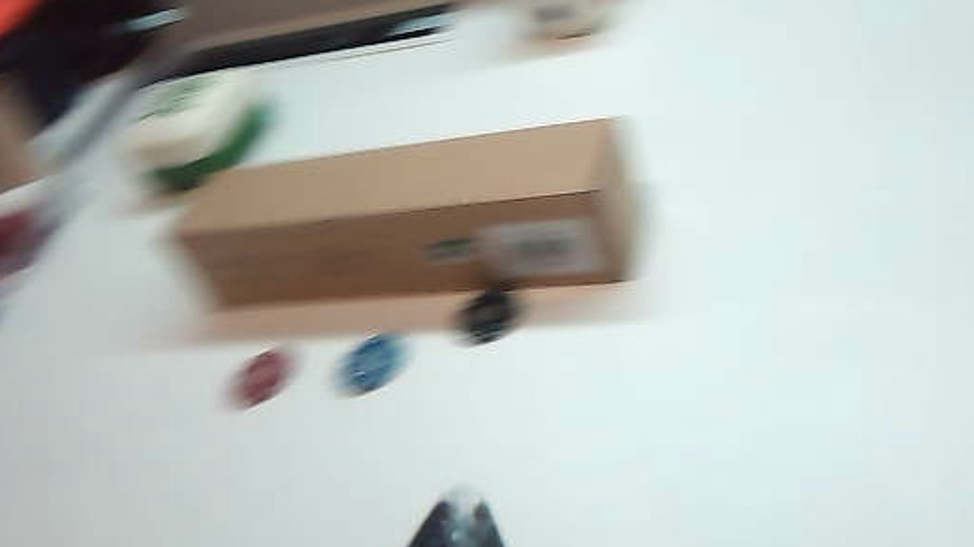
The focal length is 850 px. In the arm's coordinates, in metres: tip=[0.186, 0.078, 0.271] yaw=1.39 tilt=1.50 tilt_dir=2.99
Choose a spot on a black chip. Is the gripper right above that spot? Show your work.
Black chip: at (487, 316)
Where the gripper would land: below the picture
Gap right in the picture ≈ -0.114 m
Gap up in the picture ≈ 0.287 m
Picture right, in the arm's axes = (cos(yaw), sin(yaw)) = (cos(1.39), sin(1.39)) = (0.180, 0.984)
Picture up, in the arm's axes = (-sin(yaw), cos(yaw)) = (-0.984, 0.180)
Move = gap right × picture right + gap up × picture up = -0.114 × (0.180, 0.984) + 0.287 × (-0.984, 0.180) = (-0.303, -0.061) m
New position = tip + move = (0.186, 0.078) + (-0.303, -0.061) = (-0.117, 0.017) m
Distance to move = √((-0.303)² + (-0.061)²) = 0.309 m
Lined up (within 0.02 m)? 0.309 ≥ 0.02, so no
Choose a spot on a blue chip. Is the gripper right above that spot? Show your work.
Blue chip: at (375, 365)
Where the gripper would land: below the picture
Gap right in the picture ≈ -0.180 m
Gap up in the picture ≈ 0.270 m
Picture right, in the arm's axes = (cos(yaw), sin(yaw)) = (cos(1.39), sin(1.39)) = (0.180, 0.984)
Picture up, in the arm's axes = (-sin(yaw), cos(yaw)) = (-0.984, 0.180)
Move = gap right × picture right + gap up × picture up = -0.180 × (0.180, 0.984) + 0.270 × (-0.984, 0.180) = (-0.298, -0.129) m
New position = tip + move = (0.186, 0.078) + (-0.298, -0.129) = (-0.112, -0.051) m
Distance to move = √((-0.298)² + (-0.129)²) = 0.325 m
Lined up (within 0.02 m)? 0.325 ≥ 0.02, so no
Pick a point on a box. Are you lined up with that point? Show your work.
Box: at (408, 209)
Where the gripper would land: below the picture
Gap right in the picture ≈ -0.136 m
Gap up in the picture ≈ 0.314 m
Picture right, in the arm's axes = (cos(yaw), sin(yaw)) = (cos(1.39), sin(1.39)) = (0.180, 0.984)
Picture up, in the arm's axes = (-sin(yaw), cos(yaw)) = (-0.984, 0.180)
Move = gap right × picture right + gap up × picture up = -0.136 × (0.180, 0.984) + 0.314 × (-0.984, 0.180) = (-0.333, -0.077) m
New position = tip + move = (0.186, 0.078) + (-0.333, -0.077) = (-0.147, 0.001) m
Distance to move = √((-0.333)² + (-0.077)²) = 0.342 m
Lined up (within 0.02 m)? 0.342 ≥ 0.02, so no
